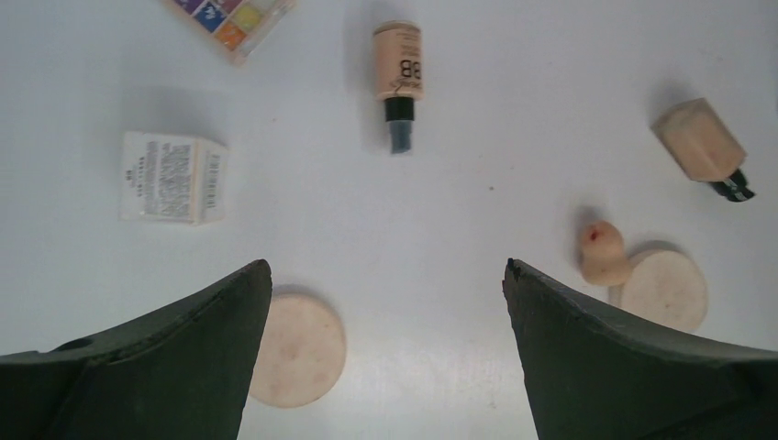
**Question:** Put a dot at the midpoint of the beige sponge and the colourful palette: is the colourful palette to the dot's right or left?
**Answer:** left

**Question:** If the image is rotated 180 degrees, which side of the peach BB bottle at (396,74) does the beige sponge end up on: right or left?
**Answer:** left

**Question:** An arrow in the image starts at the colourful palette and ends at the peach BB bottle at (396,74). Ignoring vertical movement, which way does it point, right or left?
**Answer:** right

